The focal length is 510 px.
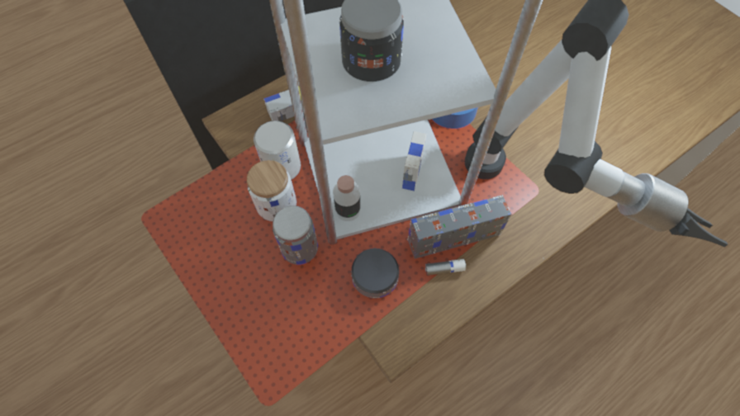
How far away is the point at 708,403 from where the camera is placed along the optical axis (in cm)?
153.9

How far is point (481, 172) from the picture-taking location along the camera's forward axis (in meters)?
0.992

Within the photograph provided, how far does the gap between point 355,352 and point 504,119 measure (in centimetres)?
100.4

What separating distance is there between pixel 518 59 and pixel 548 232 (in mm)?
441

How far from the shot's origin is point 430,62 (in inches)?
28.73

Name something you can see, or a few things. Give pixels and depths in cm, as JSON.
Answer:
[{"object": "can", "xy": [375, 272], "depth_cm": 88.7}, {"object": "jar", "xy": [371, 38], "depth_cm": 63.8}, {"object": "bottle", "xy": [347, 198], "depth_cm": 89.0}, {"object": "battery", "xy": [445, 267], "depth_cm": 90.7}]

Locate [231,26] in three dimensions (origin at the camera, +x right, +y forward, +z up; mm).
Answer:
(-324, 1185, 426)

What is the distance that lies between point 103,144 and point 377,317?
1.579 m

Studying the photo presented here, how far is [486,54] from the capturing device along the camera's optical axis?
3.849 ft

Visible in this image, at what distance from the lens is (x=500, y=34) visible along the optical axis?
120.2cm

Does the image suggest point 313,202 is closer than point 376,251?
No

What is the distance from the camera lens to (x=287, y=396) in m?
1.548

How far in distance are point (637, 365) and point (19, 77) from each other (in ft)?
8.529

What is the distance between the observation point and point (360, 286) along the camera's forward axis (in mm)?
877

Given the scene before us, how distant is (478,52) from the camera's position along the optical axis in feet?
3.857

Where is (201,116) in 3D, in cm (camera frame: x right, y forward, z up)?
(-44.8, 134.2, 24.2)

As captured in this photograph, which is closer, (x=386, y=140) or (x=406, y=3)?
(x=406, y=3)

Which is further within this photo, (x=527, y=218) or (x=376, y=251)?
(x=527, y=218)
